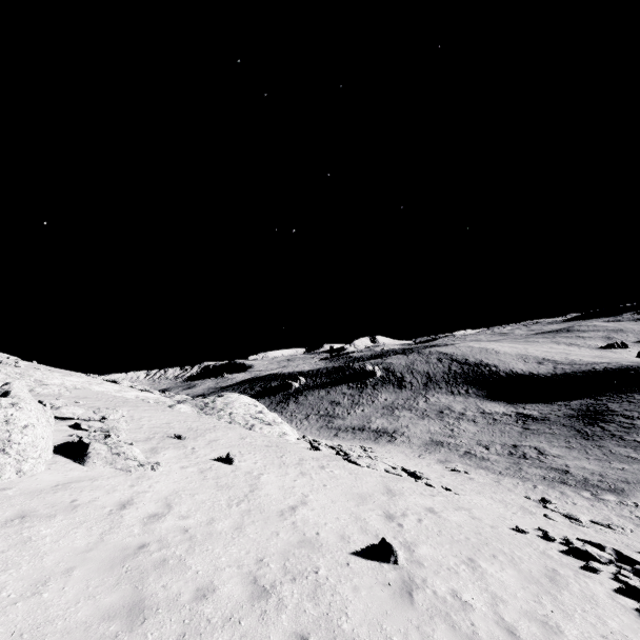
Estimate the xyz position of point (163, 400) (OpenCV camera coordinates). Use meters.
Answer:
(-11.78, 6.19, 25.69)

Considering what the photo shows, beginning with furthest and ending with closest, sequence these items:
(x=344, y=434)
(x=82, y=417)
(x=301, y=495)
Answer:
(x=344, y=434) → (x=82, y=417) → (x=301, y=495)

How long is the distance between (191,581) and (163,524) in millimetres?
2362

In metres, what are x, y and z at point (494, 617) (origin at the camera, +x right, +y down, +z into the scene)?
(3.64, 6.23, 7.00)

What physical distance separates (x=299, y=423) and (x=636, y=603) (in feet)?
204

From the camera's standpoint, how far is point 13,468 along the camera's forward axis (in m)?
9.41

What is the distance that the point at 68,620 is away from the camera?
543 cm

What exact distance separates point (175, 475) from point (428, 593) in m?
8.77

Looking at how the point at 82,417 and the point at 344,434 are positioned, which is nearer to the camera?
the point at 82,417

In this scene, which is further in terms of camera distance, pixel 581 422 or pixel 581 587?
pixel 581 422

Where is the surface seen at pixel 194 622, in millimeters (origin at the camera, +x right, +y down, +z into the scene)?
(-2129, 5161, 5782)

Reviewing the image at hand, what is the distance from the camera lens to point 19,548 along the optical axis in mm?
6796

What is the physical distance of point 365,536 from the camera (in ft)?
32.1

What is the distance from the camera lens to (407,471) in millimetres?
22209

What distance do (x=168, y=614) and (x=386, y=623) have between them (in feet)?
12.9

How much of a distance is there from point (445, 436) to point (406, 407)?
65.6 ft

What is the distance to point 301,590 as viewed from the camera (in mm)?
6978

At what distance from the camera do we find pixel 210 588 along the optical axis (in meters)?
6.64

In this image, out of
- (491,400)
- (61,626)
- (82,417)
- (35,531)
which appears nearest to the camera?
(61,626)

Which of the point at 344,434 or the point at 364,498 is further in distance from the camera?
the point at 344,434

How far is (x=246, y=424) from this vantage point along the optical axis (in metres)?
23.6

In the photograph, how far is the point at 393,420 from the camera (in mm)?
61633

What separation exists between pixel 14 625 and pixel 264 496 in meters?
7.06
